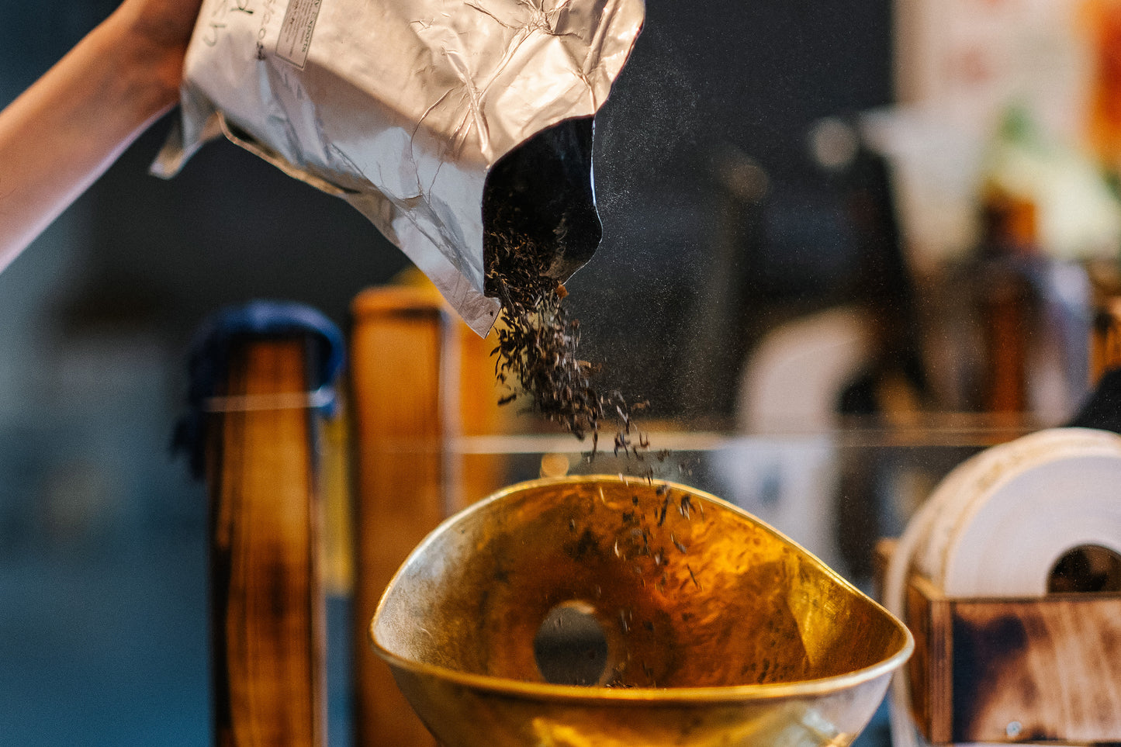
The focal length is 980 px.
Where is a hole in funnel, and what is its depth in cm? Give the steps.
Location: (571, 645)
Edge pixels: (569, 603), (574, 684)
Size in pixels = sqrt((574 - 569)^2 + (684 - 603)^2) = 81 px
True size ≈ 4.2 cm
Distance = focal length * true size / size in pixels = 980 * 4.2 / 81 = 50.8 cm
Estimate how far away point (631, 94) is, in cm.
43.1
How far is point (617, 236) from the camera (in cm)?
44.0
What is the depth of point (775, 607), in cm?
46.8
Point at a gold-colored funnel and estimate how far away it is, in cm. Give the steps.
Location: (630, 625)
Edge pixels: (379, 606), (908, 648)
Size in pixels = sqrt((908 - 379)^2 + (648 - 606)^2) = 531 px
True size ≈ 25.9 cm
Distance = focal length * true size / size in pixels = 980 * 25.9 / 531 = 47.8 cm
